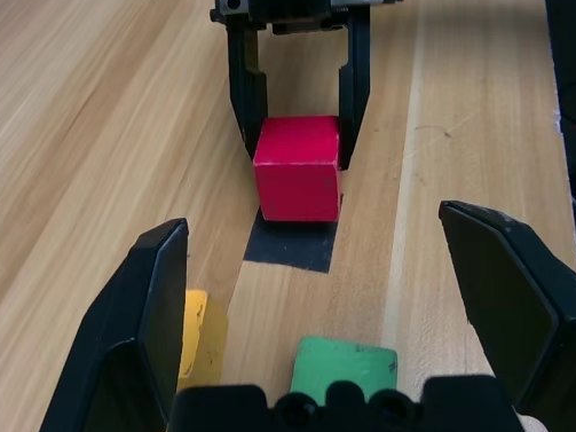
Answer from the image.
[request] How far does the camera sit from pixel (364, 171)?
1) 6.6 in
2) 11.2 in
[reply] 2
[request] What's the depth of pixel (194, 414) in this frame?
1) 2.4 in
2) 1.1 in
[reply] 1
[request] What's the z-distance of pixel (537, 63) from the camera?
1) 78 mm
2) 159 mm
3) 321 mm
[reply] 3
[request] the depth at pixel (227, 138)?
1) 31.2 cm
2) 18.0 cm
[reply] 1
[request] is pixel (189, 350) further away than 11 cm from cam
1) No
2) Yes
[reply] 2
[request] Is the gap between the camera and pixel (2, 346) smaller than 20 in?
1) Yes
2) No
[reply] 1
